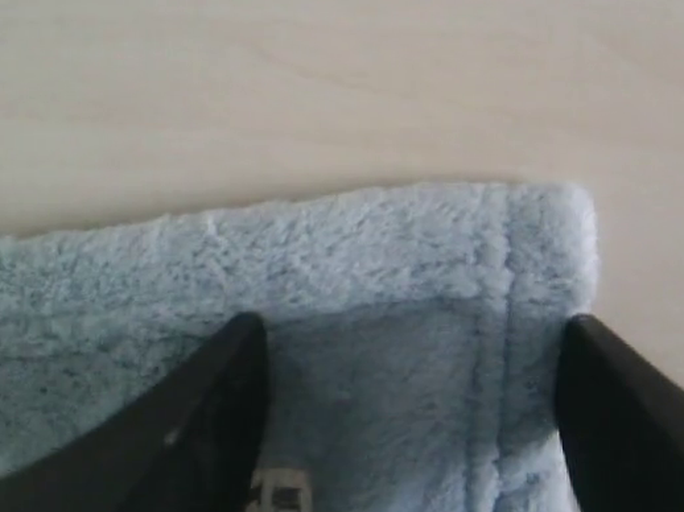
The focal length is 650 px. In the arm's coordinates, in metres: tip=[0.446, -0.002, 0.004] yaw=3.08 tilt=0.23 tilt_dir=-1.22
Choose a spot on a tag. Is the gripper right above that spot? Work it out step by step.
Tag: at (277, 508)
Spot straight below the gripper: (415, 363)
Offset right in the image ≈ -0.023 m
Offset up in the image ≈ -0.026 m
Image right, in the arm's axes = (cos(yaw), sin(yaw)) = (cos(3.08), sin(3.08)) = (-0.998, 0.062)
Image up, in the arm's axes = (-sin(yaw), cos(yaw)) = (-0.062, -0.998)
Move = offset right * image right + offset up * image up = -0.023 * (-0.998, 0.062) + (-0.026) * (-0.062, -0.998) = (0.025, 0.025) m
Target = tip + move = (0.446, -0.002) + (0.025, 0.025) = (0.471, 0.023) m
Length of the move = sqrt(0.025^2 + 0.025^2) = 0.035 m
Lined up (within 0.02 m)? 0.035 >= 0.02, so no
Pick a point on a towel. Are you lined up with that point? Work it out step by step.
Towel: at (415, 304)
Spot straight below the gripper: (415, 363)
Offset right in the image ≈ 0.000 m
Offset up in the image ≈ 0.012 m
Image right, in the arm's axes = (cos(yaw), sin(yaw)) = (cos(3.08), sin(3.08)) = (-0.998, 0.062)
Image up, in the arm's axes = (-sin(yaw), cos(yaw)) = (-0.062, -0.998)
Move = offset right * image right + offset up * image up = 0.000 * (-0.998, 0.062) + 0.012 * (-0.062, -0.998) = (-0.001, -0.012) m
Target = tip + move = (0.446, -0.002) + (-0.001, -0.012) = (0.445, -0.014) m
Length of the move = sqrt((-0.001)^2 + (-0.012)^2) = 0.012 m
Lined up (within 0.02 m)? 0.012 < 0.02, so yes
